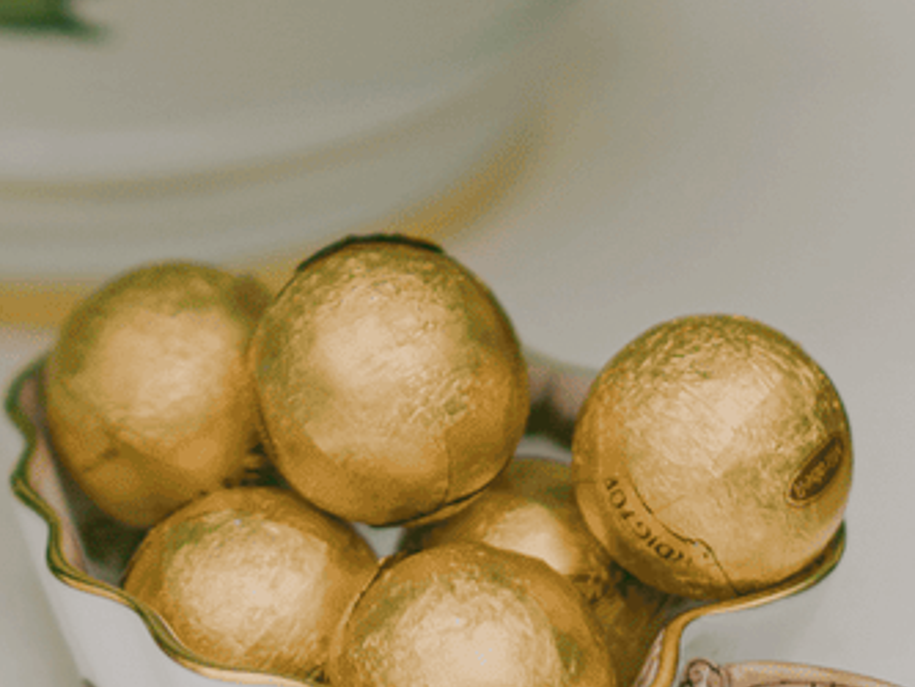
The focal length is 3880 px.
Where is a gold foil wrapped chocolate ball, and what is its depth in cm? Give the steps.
Location: (713, 457)
Edges: (660, 325), (765, 586)
Span in pixels = sqrt((765 - 660)^2 + (586 - 325)^2) = 281 px
Physical span ≈ 2.9 cm
Distance from the camera = focal length * physical span / span in pixels = 3880 * 2.9 / 281 = 40.0 cm
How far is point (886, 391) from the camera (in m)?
0.480
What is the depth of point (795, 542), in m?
0.394
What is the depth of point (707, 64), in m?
0.551
